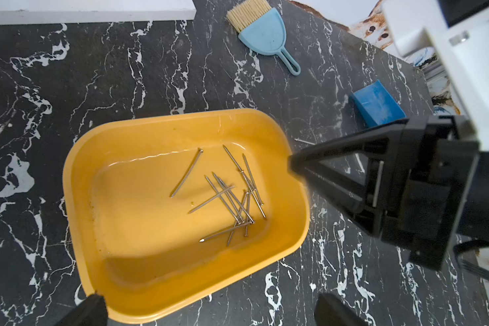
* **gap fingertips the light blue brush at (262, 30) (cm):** 43.7
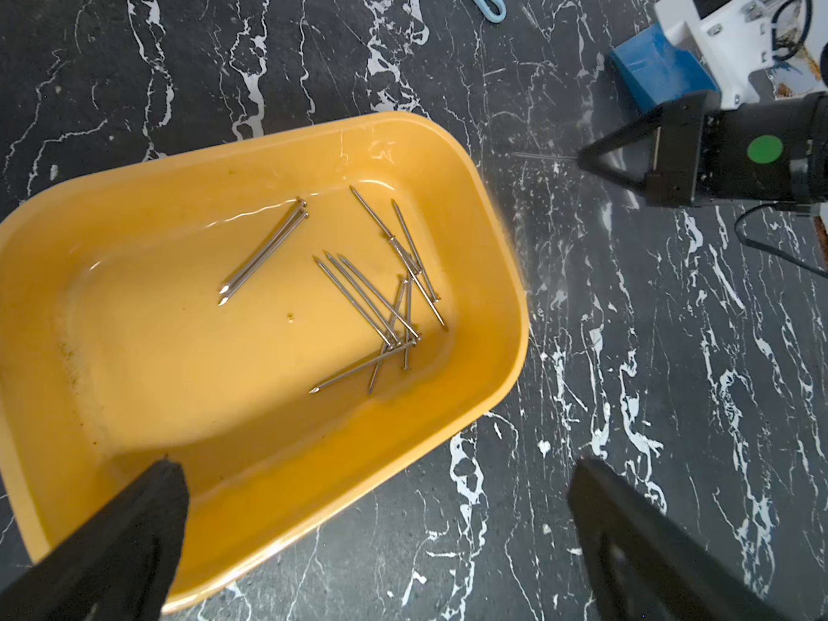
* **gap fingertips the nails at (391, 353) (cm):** 16.8
